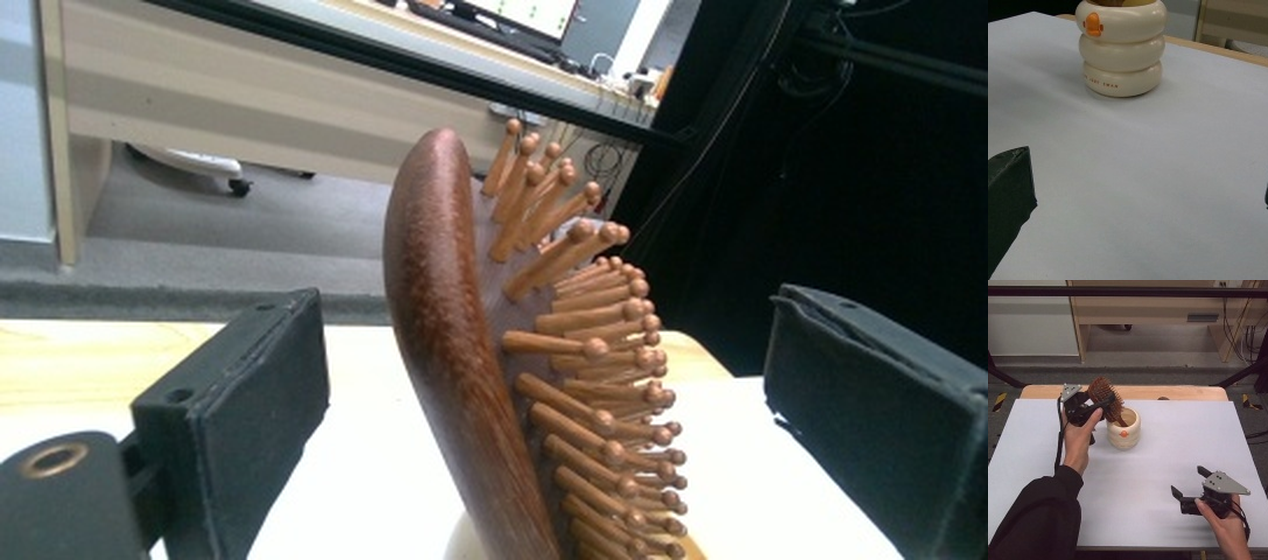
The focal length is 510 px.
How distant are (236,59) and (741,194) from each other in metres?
1.286

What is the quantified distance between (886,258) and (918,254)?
6.0 cm

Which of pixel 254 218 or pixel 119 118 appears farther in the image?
pixel 254 218

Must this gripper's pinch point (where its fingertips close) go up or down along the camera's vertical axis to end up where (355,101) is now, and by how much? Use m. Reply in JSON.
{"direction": "up", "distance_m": 0.432}

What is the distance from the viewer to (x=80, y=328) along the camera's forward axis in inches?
11.76

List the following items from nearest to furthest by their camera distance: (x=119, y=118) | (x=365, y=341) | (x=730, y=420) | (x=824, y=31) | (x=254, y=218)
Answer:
(x=365, y=341) → (x=730, y=420) → (x=119, y=118) → (x=824, y=31) → (x=254, y=218)

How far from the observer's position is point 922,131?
105.3 centimetres

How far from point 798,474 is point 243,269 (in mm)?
1336

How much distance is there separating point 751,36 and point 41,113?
1520 mm

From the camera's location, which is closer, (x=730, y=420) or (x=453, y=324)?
(x=453, y=324)

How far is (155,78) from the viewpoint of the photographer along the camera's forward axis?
1031mm

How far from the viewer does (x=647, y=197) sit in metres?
1.382

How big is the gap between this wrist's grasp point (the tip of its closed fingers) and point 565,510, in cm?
5.0

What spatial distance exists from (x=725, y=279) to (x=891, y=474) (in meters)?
1.522

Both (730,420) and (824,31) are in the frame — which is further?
(824,31)

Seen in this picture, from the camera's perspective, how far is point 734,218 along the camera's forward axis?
1416 mm

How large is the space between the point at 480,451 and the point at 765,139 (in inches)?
57.91

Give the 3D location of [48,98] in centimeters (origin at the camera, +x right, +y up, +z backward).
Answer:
(-86.7, 35.0, -97.5)

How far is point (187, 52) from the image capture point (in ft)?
3.350

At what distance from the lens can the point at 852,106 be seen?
1177mm

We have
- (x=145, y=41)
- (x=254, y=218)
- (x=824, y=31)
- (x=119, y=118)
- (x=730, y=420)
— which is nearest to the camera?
(x=730, y=420)

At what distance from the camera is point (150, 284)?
1187 millimetres

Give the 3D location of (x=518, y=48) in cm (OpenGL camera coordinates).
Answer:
(7.3, 65.9, -143.3)

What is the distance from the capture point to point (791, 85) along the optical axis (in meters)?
1.239

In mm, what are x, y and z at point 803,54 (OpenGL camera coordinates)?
(745, 539, -1203)

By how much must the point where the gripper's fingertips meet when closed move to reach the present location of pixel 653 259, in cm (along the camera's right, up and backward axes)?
(43.6, 6.0, -129.2)

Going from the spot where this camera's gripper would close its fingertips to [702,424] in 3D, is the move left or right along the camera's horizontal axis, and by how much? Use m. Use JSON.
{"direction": "right", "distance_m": 0.163}
